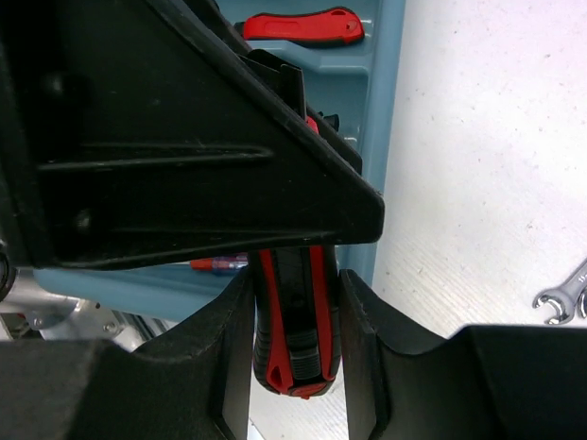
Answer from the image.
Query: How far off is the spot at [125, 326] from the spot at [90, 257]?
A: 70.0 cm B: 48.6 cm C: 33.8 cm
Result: C
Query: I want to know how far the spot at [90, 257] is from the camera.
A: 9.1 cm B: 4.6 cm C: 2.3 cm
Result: A
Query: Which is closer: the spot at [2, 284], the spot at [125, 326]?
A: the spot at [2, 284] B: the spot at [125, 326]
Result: A
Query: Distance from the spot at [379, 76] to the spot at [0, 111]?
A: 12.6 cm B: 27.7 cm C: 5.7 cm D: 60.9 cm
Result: B
